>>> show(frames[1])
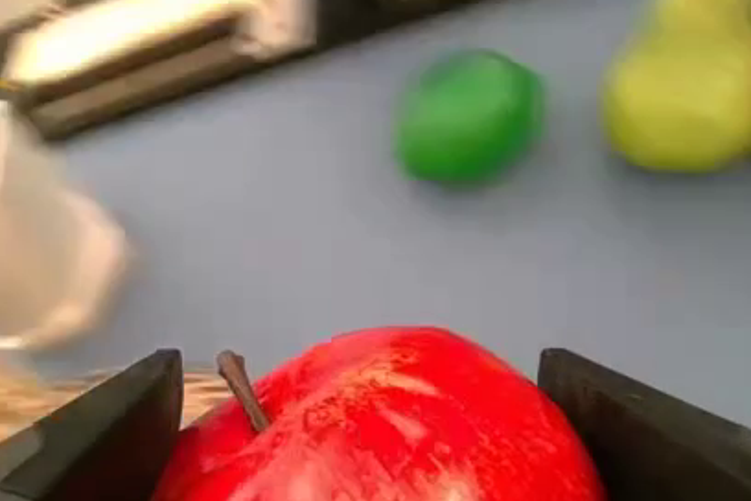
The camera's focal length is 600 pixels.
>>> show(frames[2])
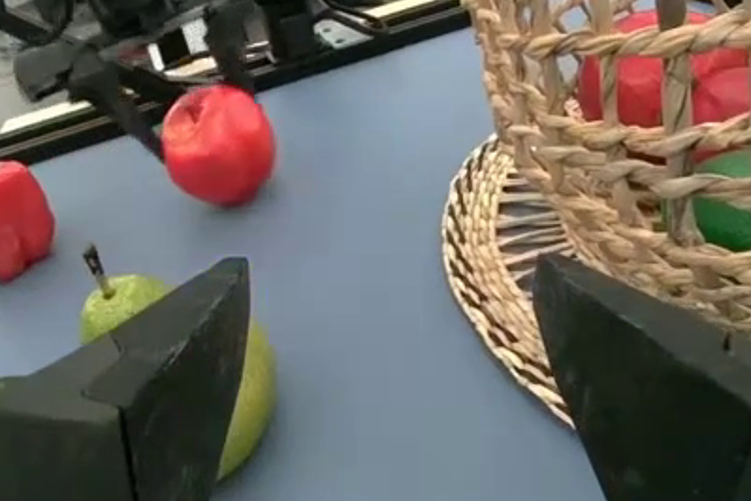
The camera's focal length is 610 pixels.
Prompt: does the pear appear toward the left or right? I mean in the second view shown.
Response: left

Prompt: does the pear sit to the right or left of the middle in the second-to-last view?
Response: right

